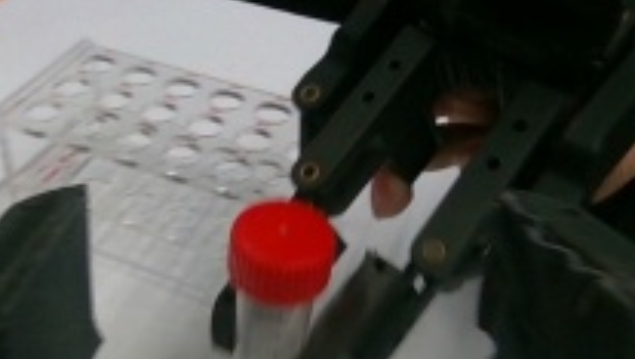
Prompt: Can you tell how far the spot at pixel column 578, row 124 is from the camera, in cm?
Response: 15.4

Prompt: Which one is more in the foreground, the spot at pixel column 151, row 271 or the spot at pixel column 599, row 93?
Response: spot at pixel column 599, row 93

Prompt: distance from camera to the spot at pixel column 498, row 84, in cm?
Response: 18.0

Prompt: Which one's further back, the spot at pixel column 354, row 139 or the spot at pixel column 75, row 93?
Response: spot at pixel column 75, row 93

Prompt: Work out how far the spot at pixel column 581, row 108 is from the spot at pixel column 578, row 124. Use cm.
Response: 1.0

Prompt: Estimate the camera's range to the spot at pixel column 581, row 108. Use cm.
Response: 16.1

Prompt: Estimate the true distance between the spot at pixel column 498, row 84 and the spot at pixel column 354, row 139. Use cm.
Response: 4.0

